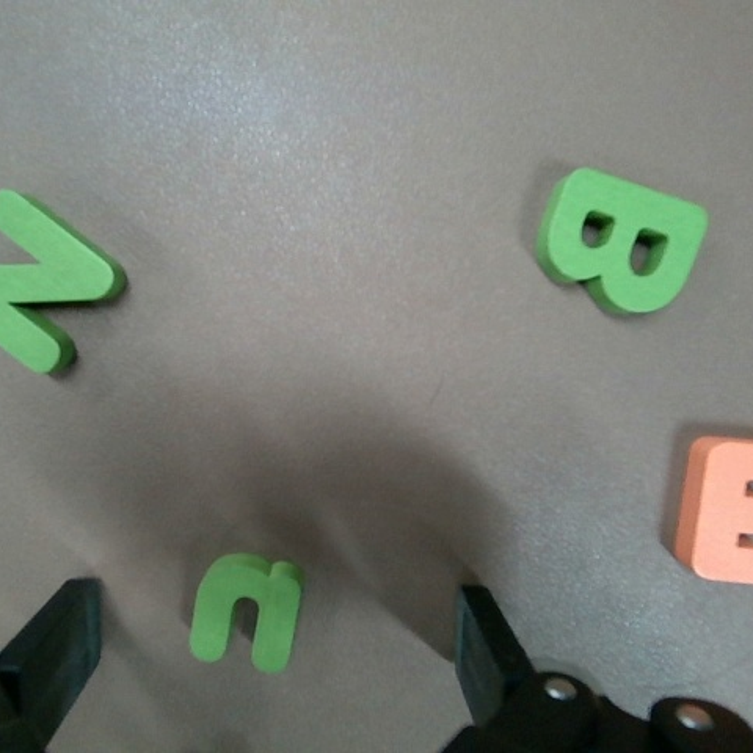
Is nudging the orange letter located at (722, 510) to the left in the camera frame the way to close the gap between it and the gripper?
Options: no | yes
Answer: yes
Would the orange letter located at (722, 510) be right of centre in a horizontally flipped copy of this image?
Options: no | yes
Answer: no
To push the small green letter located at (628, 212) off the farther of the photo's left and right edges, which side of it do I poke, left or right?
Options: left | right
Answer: right
